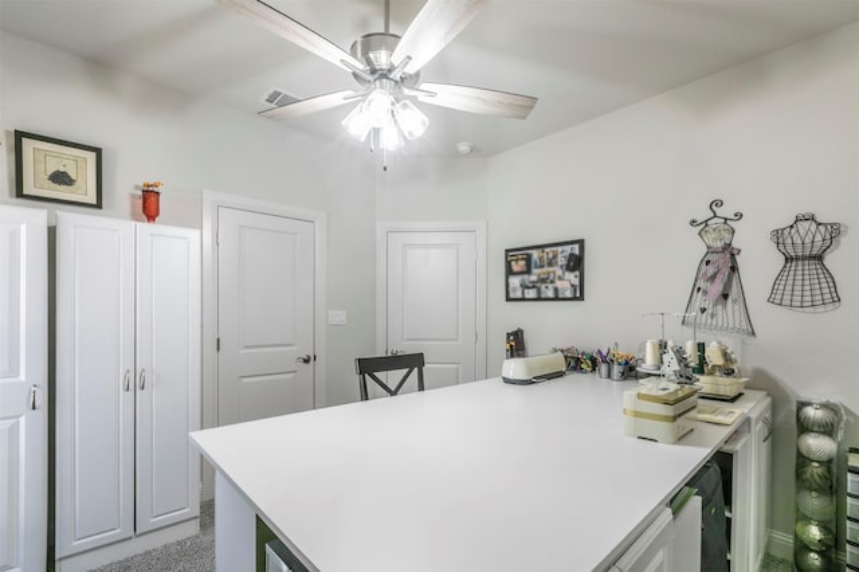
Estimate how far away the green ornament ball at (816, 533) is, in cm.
180.0
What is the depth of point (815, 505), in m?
1.793
